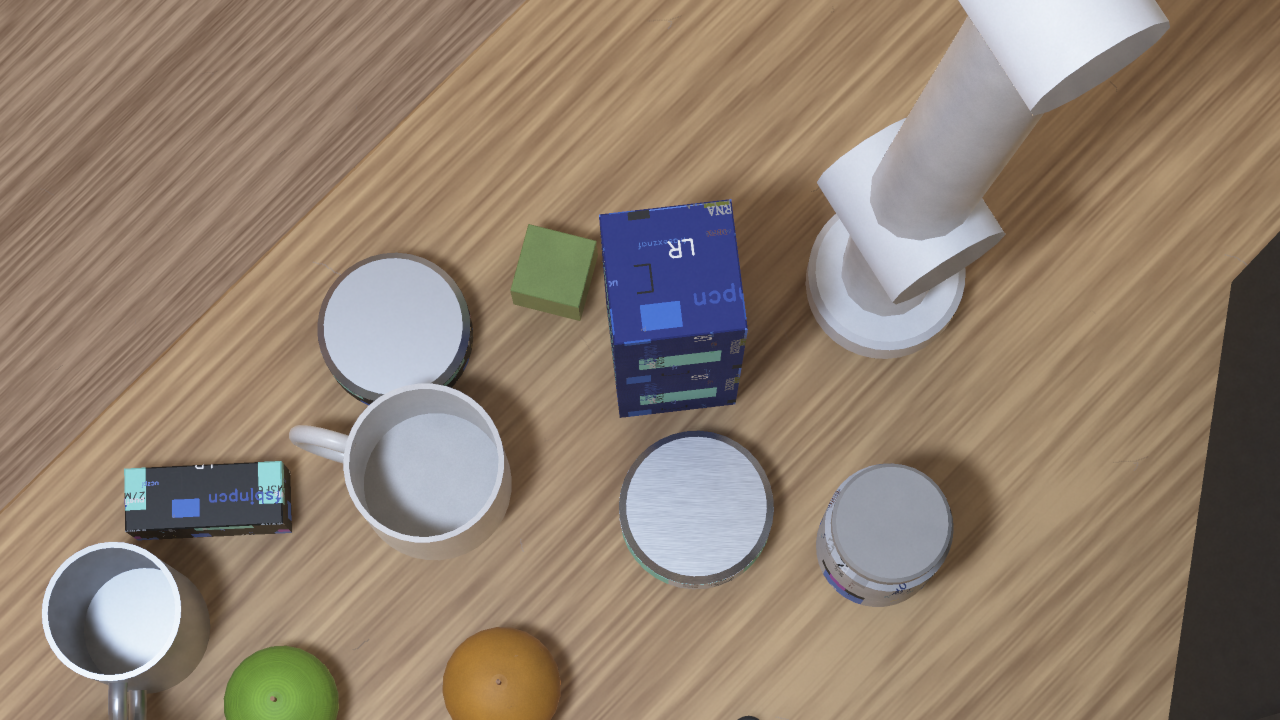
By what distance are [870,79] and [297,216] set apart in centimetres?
86.7

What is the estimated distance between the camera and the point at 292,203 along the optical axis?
96.52 inches

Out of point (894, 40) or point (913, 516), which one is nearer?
point (913, 516)

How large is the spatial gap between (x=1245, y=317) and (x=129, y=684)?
2.072 feet

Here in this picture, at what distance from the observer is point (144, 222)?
2449 mm

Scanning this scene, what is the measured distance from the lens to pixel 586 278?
5.353ft

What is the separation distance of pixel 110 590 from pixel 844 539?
416 mm

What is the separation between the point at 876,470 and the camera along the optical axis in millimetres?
1537

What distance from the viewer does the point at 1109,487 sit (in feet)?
5.41

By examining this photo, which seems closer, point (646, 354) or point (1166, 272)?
point (646, 354)

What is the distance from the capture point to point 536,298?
1.63m

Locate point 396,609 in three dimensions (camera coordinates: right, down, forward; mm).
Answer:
(-135, 139, 1638)

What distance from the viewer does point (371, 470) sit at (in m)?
1.65

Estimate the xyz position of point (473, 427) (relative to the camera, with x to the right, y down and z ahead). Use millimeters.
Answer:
(-93, 38, 1652)

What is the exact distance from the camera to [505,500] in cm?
162.1

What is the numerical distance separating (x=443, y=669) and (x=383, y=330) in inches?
7.51
